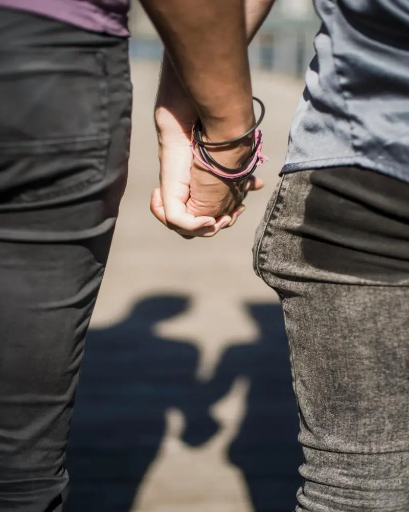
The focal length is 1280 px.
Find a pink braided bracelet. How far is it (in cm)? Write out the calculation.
Position in the image: (241, 174)
Endpoints: (202, 165), (267, 157)
Apparent span = sqrt((267 - 202)^2 + (165 - 157)^2) = 65 px
True span: about 7.0 cm
Distance from the camera = focal length * true span / apparent span = 1280 * 7.0 / 65 = 137.8 cm
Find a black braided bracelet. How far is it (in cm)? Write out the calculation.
Position in the image: (231, 141)
Endpoints: (196, 142), (264, 116)
Apparent span = sqrt((264 - 196)^2 + (142 - 116)^2) = 73 px
True span: about 7.7 cm
Distance from the camera = focal length * true span / apparent span = 1280 * 7.7 / 73 = 135.0 cm
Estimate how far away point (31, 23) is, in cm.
115.6
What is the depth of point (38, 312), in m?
1.24
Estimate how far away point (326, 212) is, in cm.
122.6
